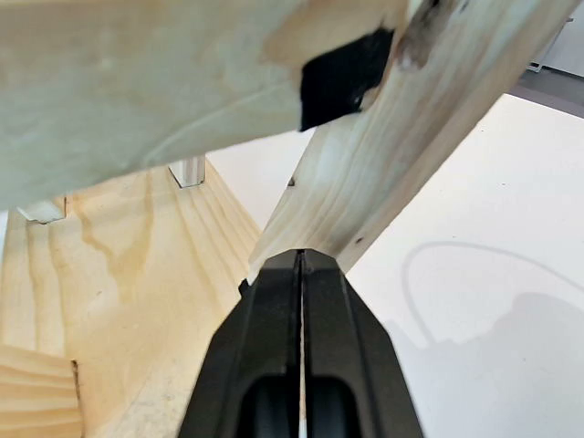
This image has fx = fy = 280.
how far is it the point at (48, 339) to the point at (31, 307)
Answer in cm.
~2.7 cm.

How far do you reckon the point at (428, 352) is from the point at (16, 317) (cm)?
~22.9 cm.

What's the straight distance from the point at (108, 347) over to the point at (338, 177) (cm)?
~14.7 cm.

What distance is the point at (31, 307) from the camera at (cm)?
~15.8 cm.

